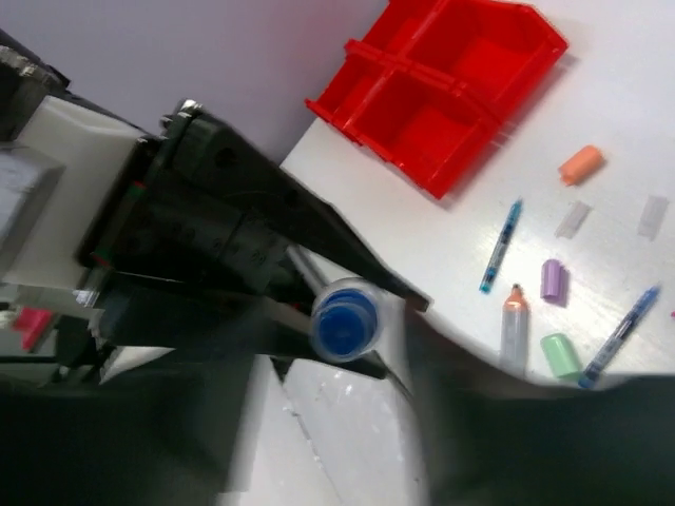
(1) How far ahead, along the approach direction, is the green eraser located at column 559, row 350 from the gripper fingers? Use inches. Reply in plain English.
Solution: Moving straight along its axis, the tool tip reaches the level of the green eraser located at column 559, row 350 after 4.0 in.
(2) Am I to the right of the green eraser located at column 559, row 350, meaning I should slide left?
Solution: no
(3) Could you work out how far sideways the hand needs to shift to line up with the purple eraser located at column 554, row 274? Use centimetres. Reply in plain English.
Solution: With respect to the gripper tips, the lateral displacement of the purple eraser located at column 554, row 274 is 21.8 cm right.
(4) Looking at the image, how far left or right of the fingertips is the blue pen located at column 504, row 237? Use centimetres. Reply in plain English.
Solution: In the left-right direction, the blue pen located at column 504, row 237 is displaced from the claw by 18.8 cm right.
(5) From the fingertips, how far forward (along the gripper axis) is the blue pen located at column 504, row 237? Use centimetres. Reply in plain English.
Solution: The fingertips would draw even with the blue pen located at column 504, row 237 after a forward move of 24.2 cm.
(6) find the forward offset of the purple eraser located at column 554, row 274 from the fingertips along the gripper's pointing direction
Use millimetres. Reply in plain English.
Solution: The approach-axis offset between the TCP and the purple eraser located at column 554, row 274 is 173 mm.
